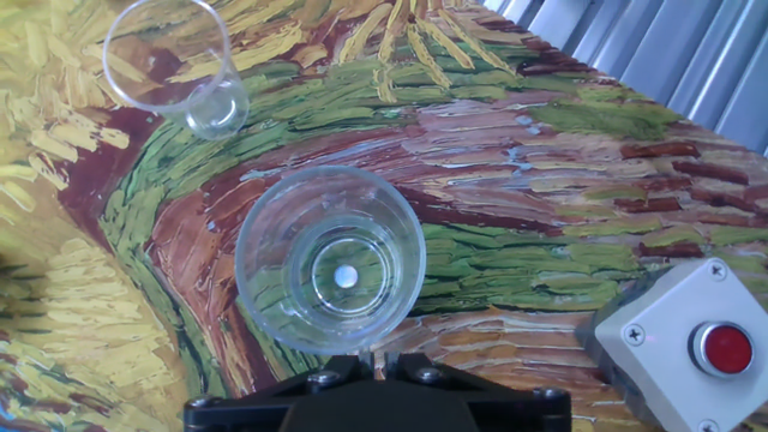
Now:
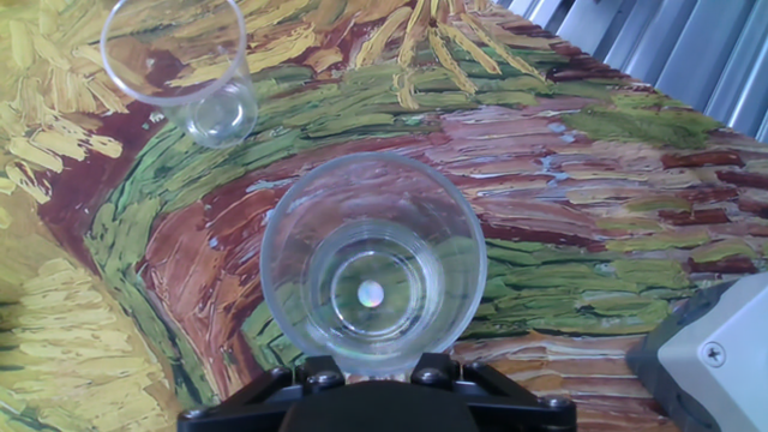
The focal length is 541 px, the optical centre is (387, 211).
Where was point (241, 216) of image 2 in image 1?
[236, 202]
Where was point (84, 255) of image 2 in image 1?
[99, 235]
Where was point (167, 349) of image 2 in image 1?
[172, 318]
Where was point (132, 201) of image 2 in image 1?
[139, 188]
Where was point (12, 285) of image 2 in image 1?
[39, 261]
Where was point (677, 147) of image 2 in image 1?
[637, 138]
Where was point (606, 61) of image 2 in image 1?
[575, 55]
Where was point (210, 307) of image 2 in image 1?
[209, 282]
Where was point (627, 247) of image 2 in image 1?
[582, 232]
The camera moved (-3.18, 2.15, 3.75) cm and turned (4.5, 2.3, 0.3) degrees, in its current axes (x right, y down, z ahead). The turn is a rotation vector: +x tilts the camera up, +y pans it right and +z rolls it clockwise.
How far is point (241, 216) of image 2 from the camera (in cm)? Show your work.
Match in image 1: (236, 202)
Lens distortion: small
With the camera's turn undone = (236, 202) rotated by (-4.5, -2.3, -0.3) degrees = (212, 246)
Shift in y = 246 − 216 = 30 px
Pixels from centre = 246 − 211 = 35 px
Depth = (focal length × move down − pixels from centre × move ahead) ÷ shift = (541 × 2.15 − 35 × 3.75) ÷ 30 = (1163.15 − 131.25) ÷ 30 = 1031.9 ÷ 30 = 34.4 cm
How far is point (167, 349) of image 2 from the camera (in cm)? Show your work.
Match in image 1: (172, 318)
Lens distortion: small
With the camera's turn undone = (172, 318) rotated by (-4.5, -2.3, -0.3) degrees = (143, 366)
Shift in x = 143 − 167 = -24 px
Pixels from centre = 143 − 387 = -244 px
Depth = (focal length × move right − pixels from centre × move ahead) ÷ shift = (541 × (-3.18) − (-244) × 3.75) ÷ (-24) = (-1720.38 − (-915)) ÷ (-24) = -805.38 ÷ (-24) = 33.6 cm
